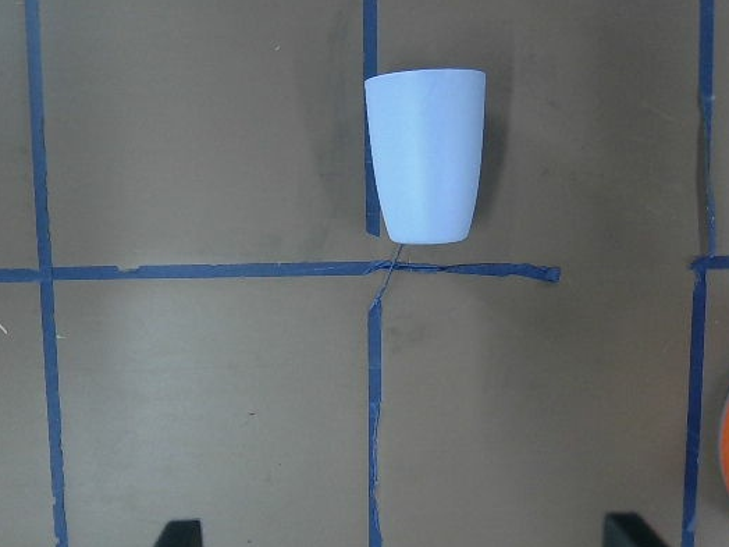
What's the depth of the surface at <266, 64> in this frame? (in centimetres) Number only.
46.4
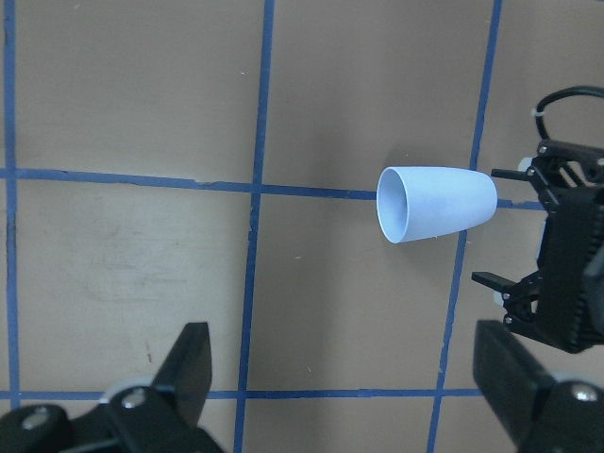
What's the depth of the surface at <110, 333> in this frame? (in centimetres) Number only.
46.7
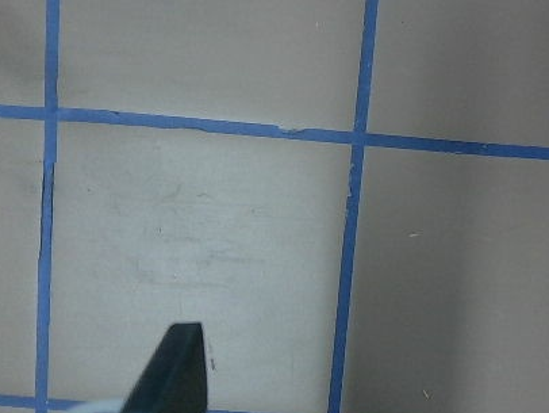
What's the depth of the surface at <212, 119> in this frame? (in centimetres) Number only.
49.6
